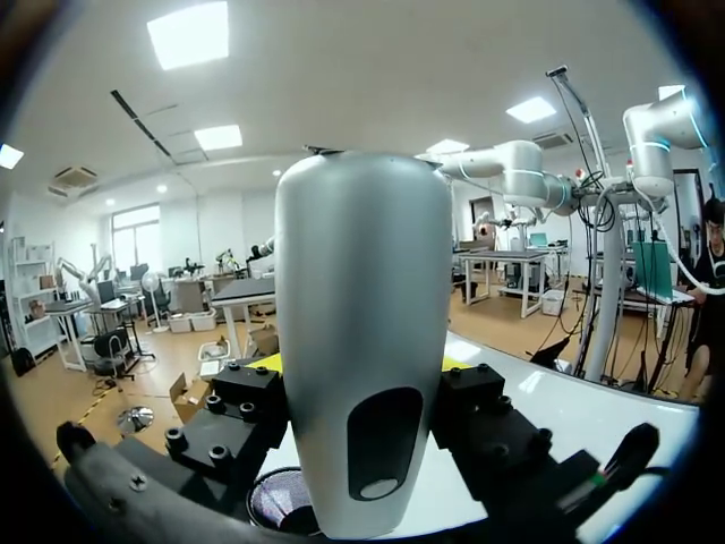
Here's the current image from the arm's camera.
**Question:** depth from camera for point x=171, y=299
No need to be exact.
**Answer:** 345 centimetres.

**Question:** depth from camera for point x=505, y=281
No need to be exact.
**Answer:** 381 centimetres.

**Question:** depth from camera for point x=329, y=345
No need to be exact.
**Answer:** 6 centimetres.

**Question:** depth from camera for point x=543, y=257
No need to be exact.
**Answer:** 249 centimetres.

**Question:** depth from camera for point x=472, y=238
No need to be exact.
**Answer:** 575 centimetres.

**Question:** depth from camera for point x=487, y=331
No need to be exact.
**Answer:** 228 centimetres.

